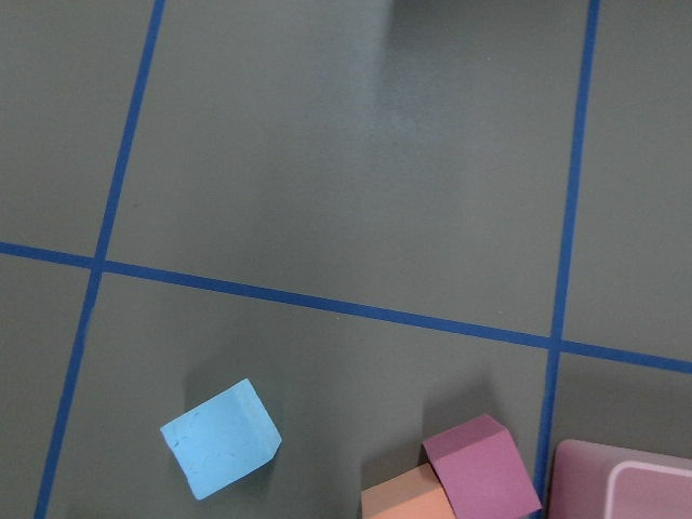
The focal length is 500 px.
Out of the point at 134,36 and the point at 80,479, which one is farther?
the point at 134,36

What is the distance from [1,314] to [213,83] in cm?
27.4

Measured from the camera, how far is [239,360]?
0.426 metres

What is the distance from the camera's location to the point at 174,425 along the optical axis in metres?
0.363

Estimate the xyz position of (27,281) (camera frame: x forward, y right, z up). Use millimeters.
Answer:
(434, -278, -21)

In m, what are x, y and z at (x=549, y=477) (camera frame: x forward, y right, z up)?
(0.416, 0.170, -0.184)

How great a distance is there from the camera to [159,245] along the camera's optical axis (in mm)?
437

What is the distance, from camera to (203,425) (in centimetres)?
36.3

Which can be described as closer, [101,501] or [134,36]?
[101,501]

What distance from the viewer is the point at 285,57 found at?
0.456 meters

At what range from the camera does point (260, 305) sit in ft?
1.415

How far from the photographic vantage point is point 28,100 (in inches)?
17.84

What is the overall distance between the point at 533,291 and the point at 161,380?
32.8 centimetres

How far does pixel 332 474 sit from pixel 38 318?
28.5 cm

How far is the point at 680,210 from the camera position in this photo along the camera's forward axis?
43.9 centimetres

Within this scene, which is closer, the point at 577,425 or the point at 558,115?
the point at 577,425

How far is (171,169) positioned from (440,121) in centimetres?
24.5

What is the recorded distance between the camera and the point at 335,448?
0.418 m

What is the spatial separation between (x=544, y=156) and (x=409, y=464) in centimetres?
29.2

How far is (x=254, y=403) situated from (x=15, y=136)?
0.324 metres

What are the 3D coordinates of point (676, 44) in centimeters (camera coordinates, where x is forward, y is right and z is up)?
(45.6, 30.3, 19.6)
